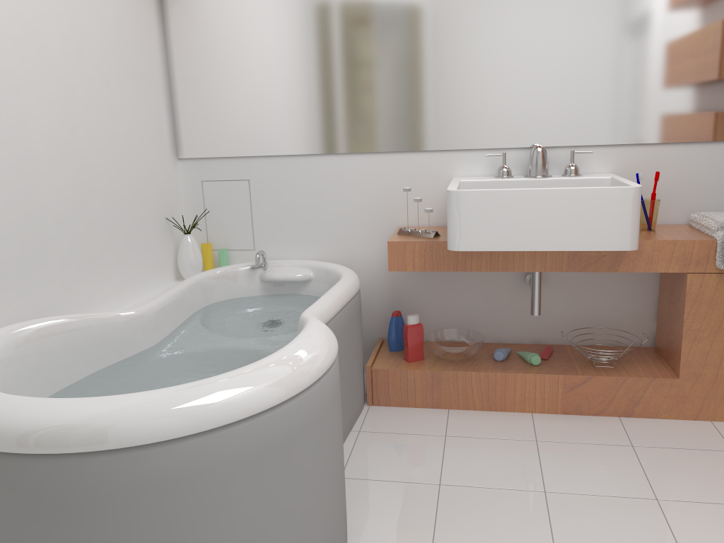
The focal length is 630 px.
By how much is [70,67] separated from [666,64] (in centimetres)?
223

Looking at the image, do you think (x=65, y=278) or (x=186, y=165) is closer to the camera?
(x=65, y=278)

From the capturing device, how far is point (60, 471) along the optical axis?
3.87ft

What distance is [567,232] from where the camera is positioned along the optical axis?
2162mm

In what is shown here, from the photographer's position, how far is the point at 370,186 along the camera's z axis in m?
2.81

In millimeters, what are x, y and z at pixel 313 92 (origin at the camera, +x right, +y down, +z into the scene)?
(-212, -785, 2747)

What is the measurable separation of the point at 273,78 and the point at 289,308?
1.03 metres

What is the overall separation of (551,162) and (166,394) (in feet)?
6.43

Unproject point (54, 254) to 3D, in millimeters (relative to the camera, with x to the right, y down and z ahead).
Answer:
(-1027, -56, 2095)

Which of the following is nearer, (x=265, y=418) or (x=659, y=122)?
(x=265, y=418)

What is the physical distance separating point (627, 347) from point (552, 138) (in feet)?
3.18

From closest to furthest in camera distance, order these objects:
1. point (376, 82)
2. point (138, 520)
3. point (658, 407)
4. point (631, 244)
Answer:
point (138, 520)
point (631, 244)
point (658, 407)
point (376, 82)

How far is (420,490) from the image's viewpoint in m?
2.03

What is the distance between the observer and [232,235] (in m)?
2.98

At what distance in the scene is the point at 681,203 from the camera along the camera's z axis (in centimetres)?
258

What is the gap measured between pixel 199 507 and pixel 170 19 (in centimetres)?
227

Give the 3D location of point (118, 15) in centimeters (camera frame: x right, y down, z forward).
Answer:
(-95, -100, 246)

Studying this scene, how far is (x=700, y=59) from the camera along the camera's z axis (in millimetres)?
2442

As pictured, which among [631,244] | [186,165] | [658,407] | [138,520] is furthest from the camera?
[186,165]

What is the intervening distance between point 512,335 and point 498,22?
4.39ft

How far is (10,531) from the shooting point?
122 centimetres

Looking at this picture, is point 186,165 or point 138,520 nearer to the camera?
point 138,520

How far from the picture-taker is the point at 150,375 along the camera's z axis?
1.93 meters
